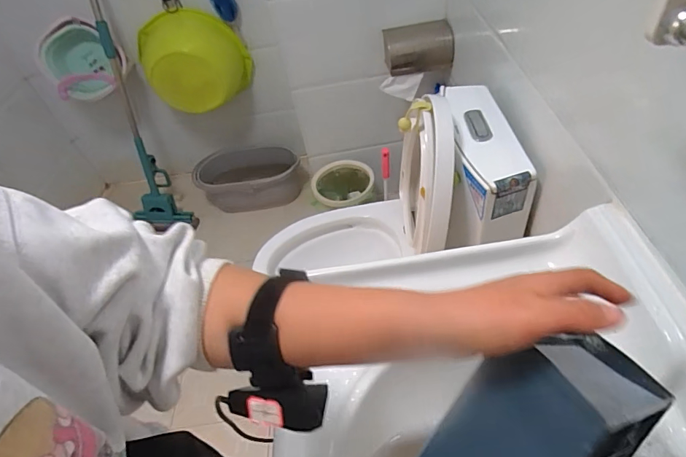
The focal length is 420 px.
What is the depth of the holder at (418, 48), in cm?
134.3
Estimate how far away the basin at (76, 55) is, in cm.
152.5
